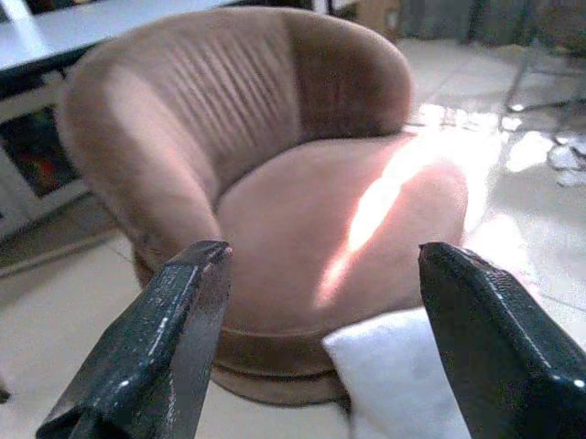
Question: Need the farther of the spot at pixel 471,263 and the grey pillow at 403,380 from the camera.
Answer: The grey pillow at 403,380 sits farther back.

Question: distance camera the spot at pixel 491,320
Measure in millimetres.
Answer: It's roughly 68 mm from the lens.

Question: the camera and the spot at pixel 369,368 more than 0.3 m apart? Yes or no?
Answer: Yes

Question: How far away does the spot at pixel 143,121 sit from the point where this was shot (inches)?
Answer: Close to 26.1 in.

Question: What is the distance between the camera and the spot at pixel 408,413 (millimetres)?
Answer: The camera is 570 mm from the spot at pixel 408,413.

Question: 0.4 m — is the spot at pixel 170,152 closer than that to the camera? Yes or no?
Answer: No

